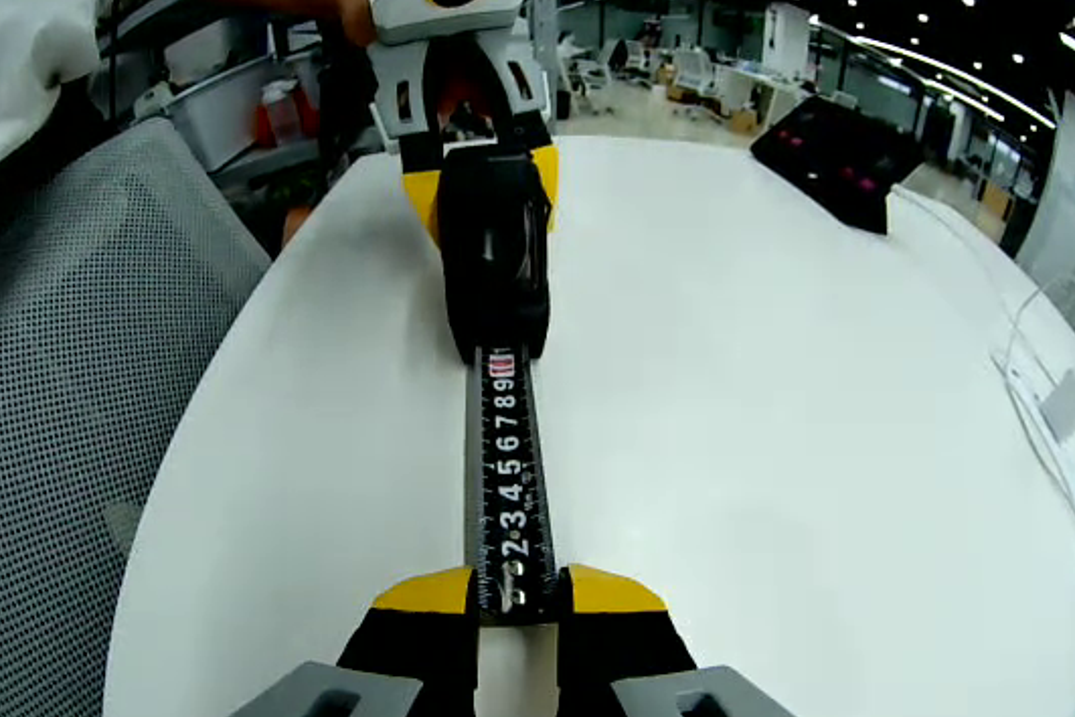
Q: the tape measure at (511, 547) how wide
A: about 24 mm
